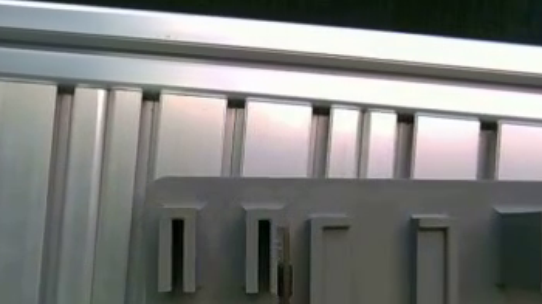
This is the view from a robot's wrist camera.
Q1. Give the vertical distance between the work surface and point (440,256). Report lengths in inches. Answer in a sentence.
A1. Relative to the work surface, the height of point (440,256) is 0.6 inches.

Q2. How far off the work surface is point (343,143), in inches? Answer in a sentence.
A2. Point (343,143) is 0.0 inches above the work surface.

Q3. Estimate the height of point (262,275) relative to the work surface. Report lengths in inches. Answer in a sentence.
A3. Measured up from the work surface, point (262,275) is at 0.7 inches.

